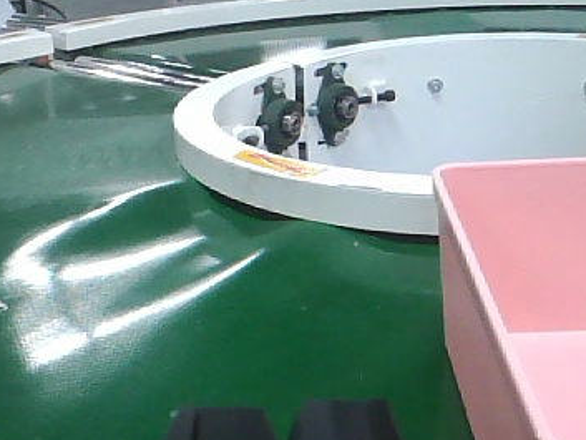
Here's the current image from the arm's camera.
Give me the range from the camera to the spot at [566, 205]. I need it in centimetres. Number only.
42.5
Which of these is closer to the viewer: the spot at [178, 53] or the spot at [180, 118]?
spot at [180, 118]
I'd like to know which is nearer the camera: the spot at [138, 17] or the spot at [439, 115].
spot at [439, 115]
So how far away from us is the spot at [196, 276] in this picture in centimetres? Number only.
54.3
Quick sanity check: the spot at [404, 308] more than 20 centimeters out from the camera?
Yep.
Roughly how far is the spot at [138, 17] from the spot at [404, 308] in the actual scene in centimetres? Number only.
106.8
